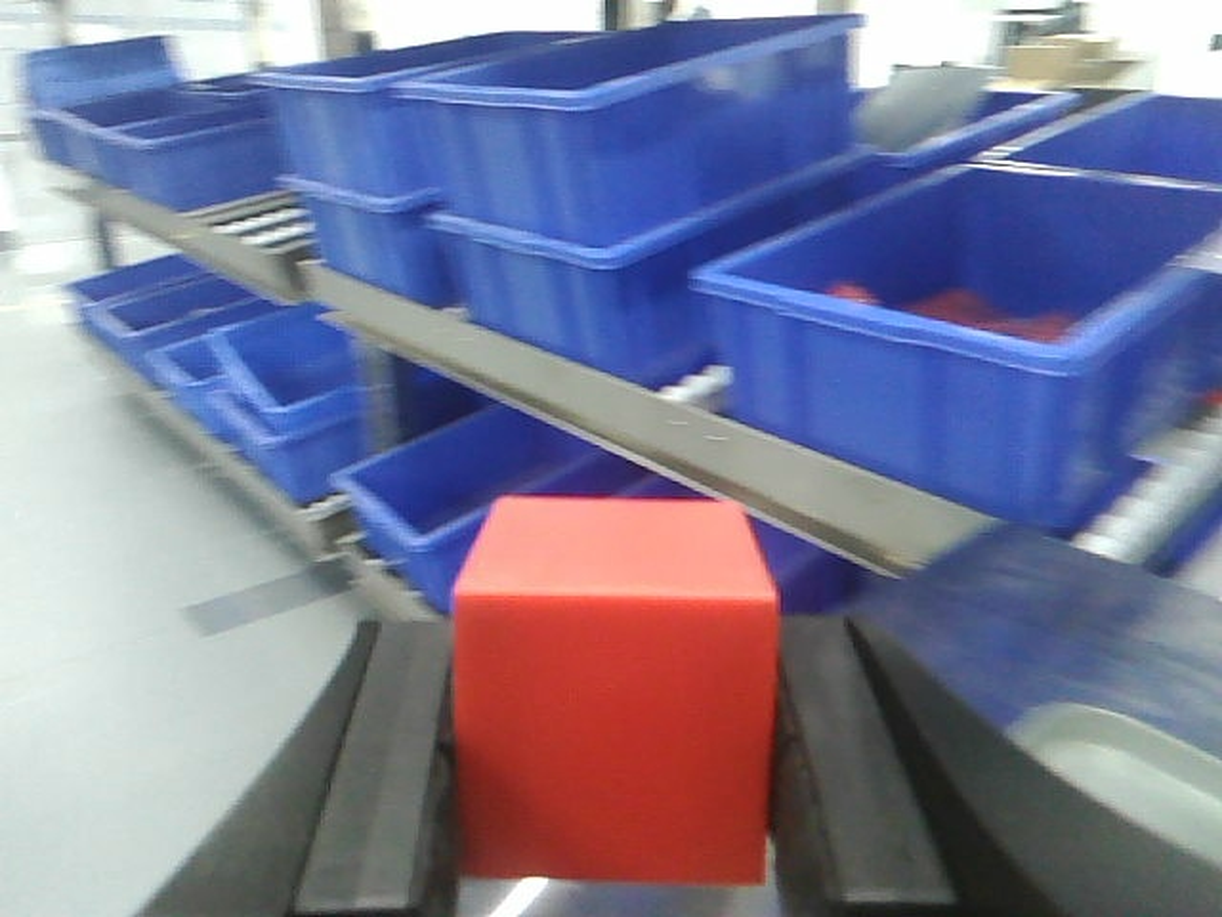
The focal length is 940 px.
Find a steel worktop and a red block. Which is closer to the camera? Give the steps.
Steel worktop: at (1032, 595), depth ≈ 65.3 cm
Red block: at (615, 690), depth ≈ 10.2 cm
Depths: 10.2 < 65.3
Answer: red block
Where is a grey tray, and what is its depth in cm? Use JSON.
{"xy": [1127, 755], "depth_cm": 46.2}
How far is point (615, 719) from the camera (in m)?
0.103
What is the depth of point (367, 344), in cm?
179.8
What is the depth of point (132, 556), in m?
2.236
